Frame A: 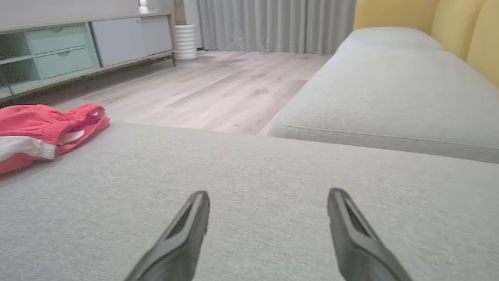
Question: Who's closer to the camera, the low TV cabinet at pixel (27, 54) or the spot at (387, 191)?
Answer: the spot at (387, 191)

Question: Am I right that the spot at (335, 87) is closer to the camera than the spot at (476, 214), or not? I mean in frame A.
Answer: nope

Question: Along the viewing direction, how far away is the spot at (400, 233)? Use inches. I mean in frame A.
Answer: 9.1 inches

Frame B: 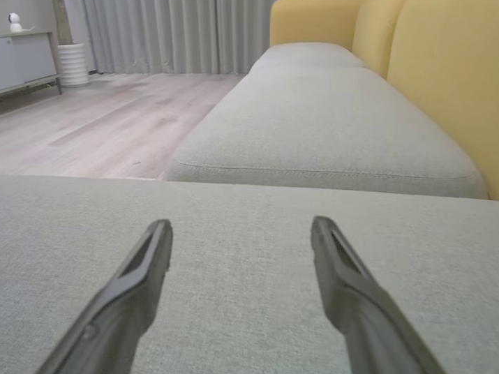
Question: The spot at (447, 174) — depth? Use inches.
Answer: 22.0 inches

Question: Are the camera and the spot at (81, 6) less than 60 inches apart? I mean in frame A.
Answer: nope

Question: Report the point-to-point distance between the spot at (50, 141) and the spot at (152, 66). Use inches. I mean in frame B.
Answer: 91.2 inches

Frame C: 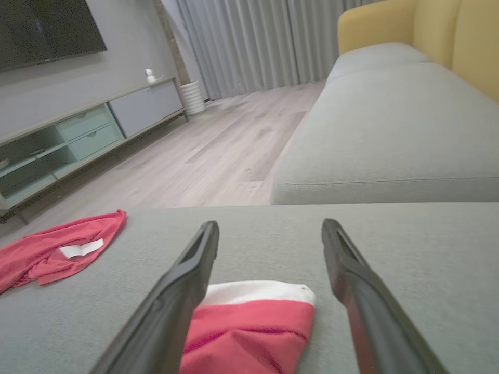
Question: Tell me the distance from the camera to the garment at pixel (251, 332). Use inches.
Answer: 7.0 inches

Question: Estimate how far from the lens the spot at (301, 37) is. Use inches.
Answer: 129.0 inches

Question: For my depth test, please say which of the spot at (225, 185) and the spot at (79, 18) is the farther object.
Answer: the spot at (79, 18)

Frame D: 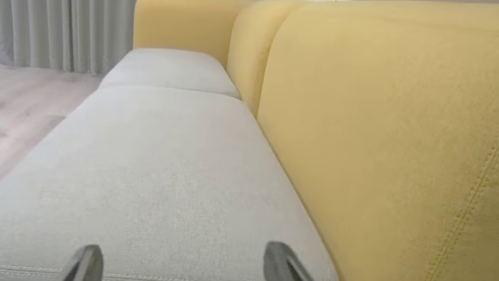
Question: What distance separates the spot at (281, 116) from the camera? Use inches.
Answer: 44.5 inches

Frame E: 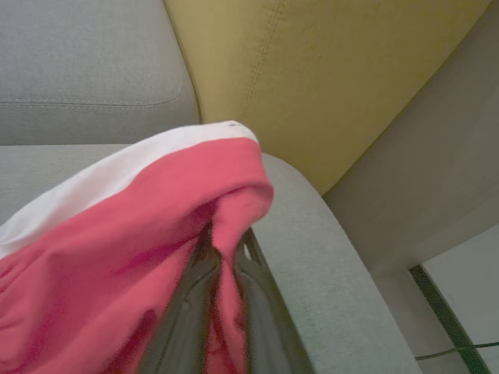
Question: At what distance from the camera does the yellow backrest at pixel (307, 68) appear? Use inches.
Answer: 12.7 inches

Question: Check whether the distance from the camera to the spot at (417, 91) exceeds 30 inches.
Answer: nope

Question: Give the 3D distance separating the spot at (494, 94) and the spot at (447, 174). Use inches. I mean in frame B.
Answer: 7.3 inches

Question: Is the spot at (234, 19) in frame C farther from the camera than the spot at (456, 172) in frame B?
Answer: yep

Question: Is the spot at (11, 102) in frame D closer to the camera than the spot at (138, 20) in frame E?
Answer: nope

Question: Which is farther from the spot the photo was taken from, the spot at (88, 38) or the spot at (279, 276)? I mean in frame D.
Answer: the spot at (88, 38)

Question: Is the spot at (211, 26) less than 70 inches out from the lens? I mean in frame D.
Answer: nope

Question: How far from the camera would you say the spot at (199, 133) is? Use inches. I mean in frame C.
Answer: 100.6 inches

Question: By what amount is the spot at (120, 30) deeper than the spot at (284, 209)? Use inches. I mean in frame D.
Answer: 109.5 inches

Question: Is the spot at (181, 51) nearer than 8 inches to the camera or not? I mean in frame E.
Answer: nope

